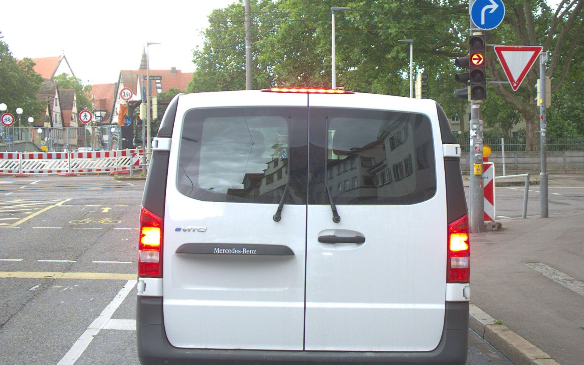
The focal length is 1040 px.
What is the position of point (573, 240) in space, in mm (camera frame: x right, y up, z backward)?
(4404, -959, -16216)

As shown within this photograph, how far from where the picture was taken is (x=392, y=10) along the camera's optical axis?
42.1m

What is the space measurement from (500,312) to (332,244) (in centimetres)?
434

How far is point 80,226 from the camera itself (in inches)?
728

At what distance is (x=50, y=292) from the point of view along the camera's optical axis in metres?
10.9

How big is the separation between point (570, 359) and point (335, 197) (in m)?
2.92

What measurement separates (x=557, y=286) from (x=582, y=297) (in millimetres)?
784

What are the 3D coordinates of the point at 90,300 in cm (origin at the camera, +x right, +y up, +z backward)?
(-200, -121, -1044)

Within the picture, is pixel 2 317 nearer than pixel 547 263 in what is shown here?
Yes

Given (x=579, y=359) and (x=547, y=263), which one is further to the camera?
(x=547, y=263)

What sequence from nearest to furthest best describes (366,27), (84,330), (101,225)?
(84,330)
(101,225)
(366,27)

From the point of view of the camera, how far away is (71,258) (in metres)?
13.9

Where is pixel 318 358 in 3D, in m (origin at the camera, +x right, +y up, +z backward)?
(0.15, -0.93, -5.47)

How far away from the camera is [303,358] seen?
5.47 m

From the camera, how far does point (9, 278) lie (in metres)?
11.8

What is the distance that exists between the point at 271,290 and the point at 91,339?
339cm

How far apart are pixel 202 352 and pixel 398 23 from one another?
37.5m

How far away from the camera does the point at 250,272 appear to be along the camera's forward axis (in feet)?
17.9

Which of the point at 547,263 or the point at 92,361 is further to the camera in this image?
the point at 547,263

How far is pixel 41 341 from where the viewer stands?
8294 millimetres

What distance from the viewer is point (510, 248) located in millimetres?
15321

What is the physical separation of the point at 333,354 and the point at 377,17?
37.6m

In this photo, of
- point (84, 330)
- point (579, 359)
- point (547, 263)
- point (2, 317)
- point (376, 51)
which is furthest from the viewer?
point (376, 51)
